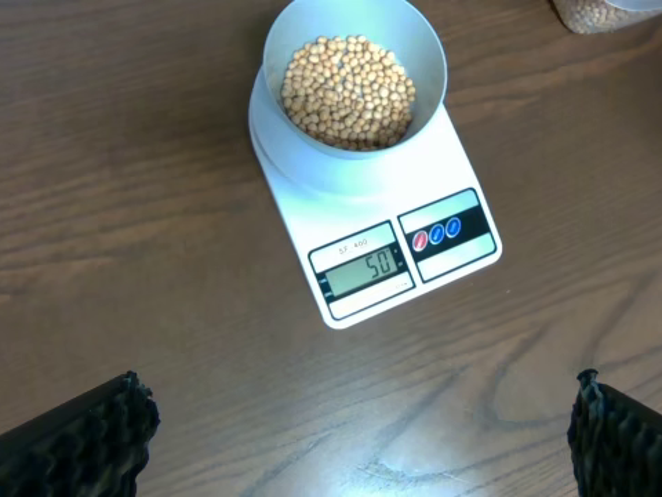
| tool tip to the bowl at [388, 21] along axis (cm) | 27.8 |
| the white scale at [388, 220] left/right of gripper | right |
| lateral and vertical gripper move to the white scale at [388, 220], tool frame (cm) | 1.6 right and 5.8 down |
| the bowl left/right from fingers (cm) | 1.4 right |
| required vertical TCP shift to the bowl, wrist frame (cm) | 7.7 up |
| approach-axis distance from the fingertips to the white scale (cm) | 24.4 |
